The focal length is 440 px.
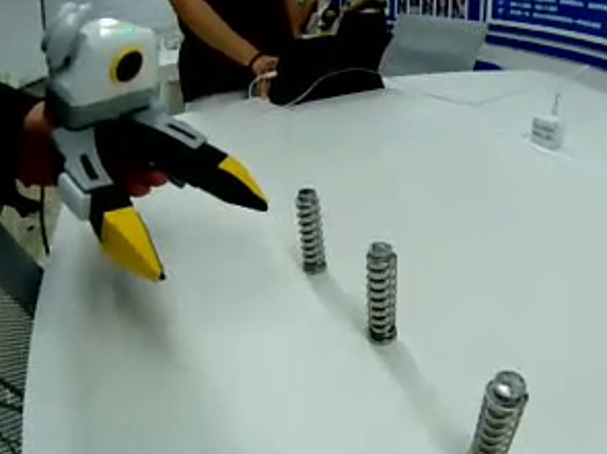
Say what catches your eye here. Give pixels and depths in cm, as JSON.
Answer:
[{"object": "leaning spring", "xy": [498, 422], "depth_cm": 12.8}]

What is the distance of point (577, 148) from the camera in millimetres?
483

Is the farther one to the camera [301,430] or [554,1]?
[554,1]

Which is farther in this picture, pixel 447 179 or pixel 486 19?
pixel 486 19

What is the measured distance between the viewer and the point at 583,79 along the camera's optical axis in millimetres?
1957

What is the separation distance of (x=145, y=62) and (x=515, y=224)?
311 mm

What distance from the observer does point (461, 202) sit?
365mm

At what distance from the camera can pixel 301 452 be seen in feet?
0.571

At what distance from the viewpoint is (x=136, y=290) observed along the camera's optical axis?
0.992ft

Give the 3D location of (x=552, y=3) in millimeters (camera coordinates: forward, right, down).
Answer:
(1974, 1334, -1364)

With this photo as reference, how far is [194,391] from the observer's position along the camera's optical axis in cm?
21.4

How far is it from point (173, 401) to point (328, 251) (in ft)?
0.514

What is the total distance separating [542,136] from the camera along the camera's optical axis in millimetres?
475

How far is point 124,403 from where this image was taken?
20.9 centimetres

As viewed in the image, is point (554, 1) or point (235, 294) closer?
point (235, 294)

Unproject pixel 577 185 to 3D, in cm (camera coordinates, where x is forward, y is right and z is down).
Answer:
(38.2, 27.7, -4.9)

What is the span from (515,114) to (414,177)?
0.341m

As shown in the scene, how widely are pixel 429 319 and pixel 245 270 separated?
0.134m
